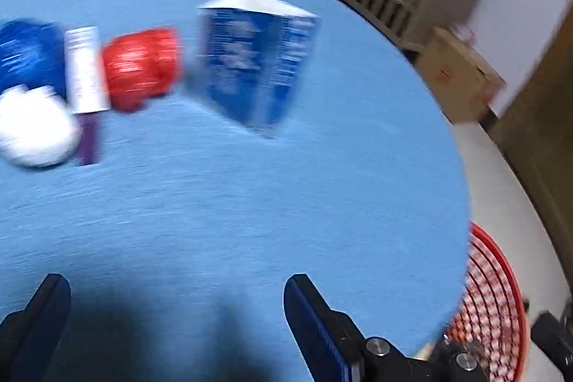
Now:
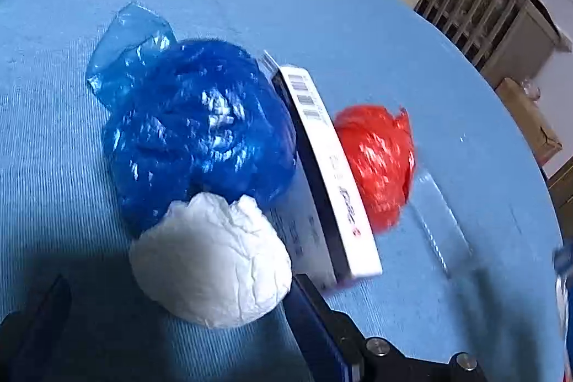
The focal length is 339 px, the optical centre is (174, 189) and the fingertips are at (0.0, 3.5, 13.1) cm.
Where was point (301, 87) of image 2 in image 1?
[77, 36]
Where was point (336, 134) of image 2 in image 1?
[101, 55]
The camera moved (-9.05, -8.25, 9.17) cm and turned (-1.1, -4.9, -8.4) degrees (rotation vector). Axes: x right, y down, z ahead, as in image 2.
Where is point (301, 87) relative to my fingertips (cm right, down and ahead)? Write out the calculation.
In image 1: (77, 36)
Lens distortion: too large to triangulate
Depth by eye ~ 14.0 cm
Right of the camera ~ 5.7 cm
Down from the camera ~ -4.5 cm
Offset = (right, down, depth) - fingertips = (5.7, -4.5, 14.0) - (0.0, 3.5, 13.1) = (5.7, -8.0, 0.9) cm
If I closed now, would that point be between the fingertips? no
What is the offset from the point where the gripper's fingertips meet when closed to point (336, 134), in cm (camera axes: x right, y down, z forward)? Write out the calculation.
In image 1: (101, 55)
Lens distortion: too large to triangulate
Depth by eye ~ 13.9 cm
Right of the camera ~ 7.3 cm
Down from the camera ~ -2.5 cm
Offset = (right, down, depth) - fingertips = (7.3, -2.5, 13.9) - (0.0, 3.5, 13.1) = (7.3, -6.0, 0.8) cm
If I closed now, would that point be between the fingertips? no
